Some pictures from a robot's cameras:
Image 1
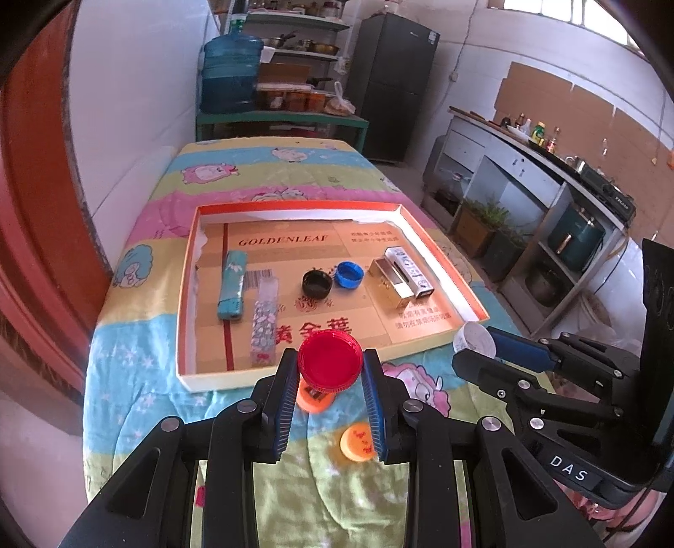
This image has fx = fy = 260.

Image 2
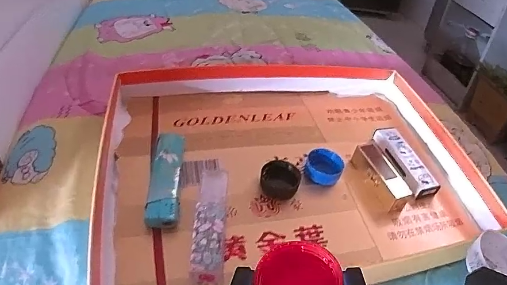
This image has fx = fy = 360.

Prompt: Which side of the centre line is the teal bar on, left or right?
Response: left

